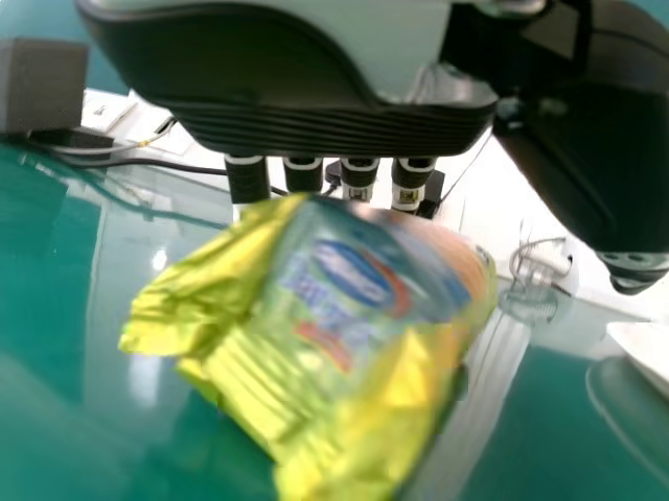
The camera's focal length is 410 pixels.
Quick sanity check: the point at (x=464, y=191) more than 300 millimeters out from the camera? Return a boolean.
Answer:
true
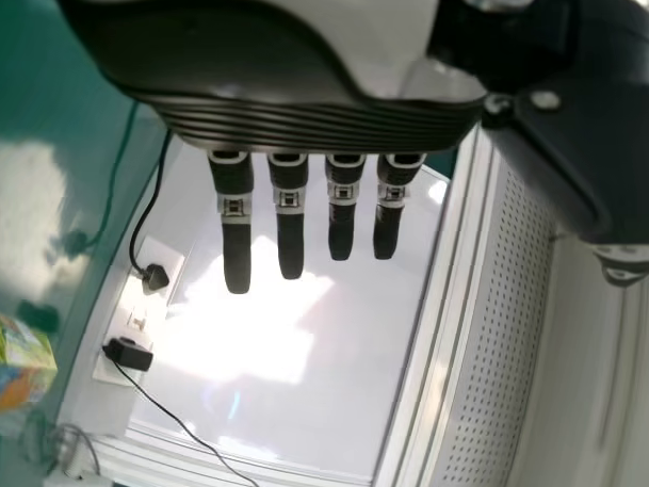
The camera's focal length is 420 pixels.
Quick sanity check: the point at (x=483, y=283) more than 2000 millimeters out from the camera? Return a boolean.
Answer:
false
